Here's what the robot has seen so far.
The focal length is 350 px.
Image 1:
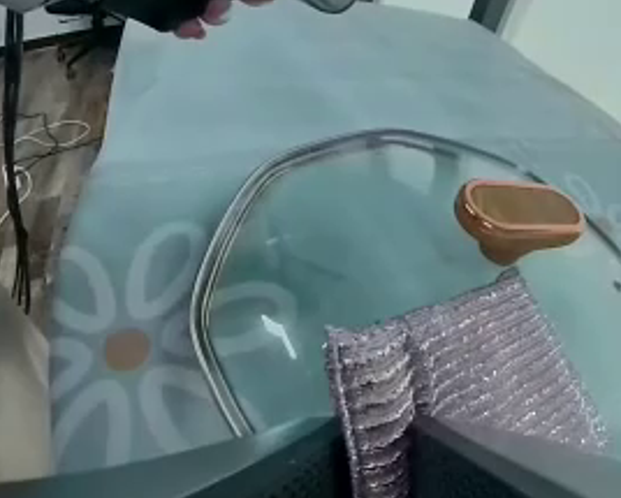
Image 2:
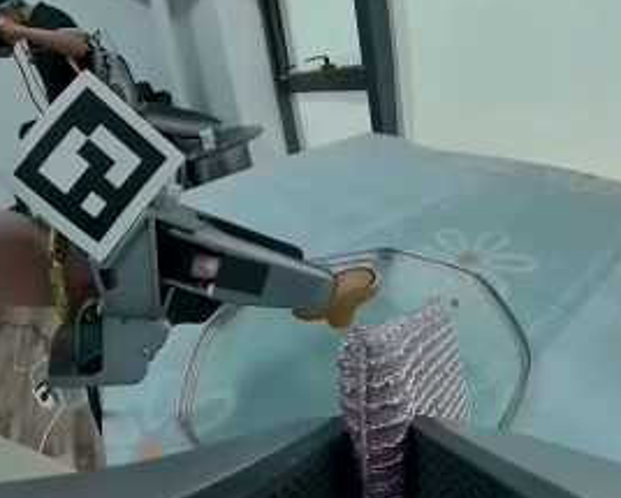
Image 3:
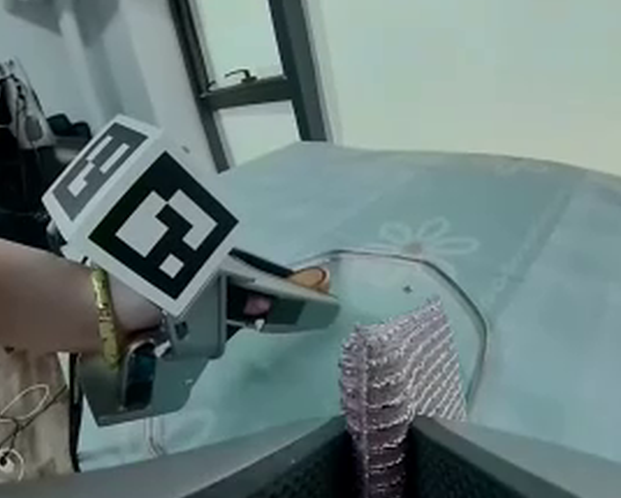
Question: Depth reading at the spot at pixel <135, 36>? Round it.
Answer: 68 inches

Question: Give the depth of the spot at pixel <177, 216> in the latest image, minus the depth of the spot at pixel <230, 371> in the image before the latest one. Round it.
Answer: -6 inches

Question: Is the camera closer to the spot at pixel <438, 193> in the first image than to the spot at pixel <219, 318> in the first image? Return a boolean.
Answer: false

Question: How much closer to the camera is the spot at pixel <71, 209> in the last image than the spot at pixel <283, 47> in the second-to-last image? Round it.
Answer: 70 inches

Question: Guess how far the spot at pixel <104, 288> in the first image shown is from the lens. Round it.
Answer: 7 inches

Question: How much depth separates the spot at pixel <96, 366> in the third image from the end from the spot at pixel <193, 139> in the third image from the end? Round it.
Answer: 5 inches

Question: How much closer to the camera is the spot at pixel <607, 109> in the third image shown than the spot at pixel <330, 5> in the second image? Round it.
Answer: 32 inches

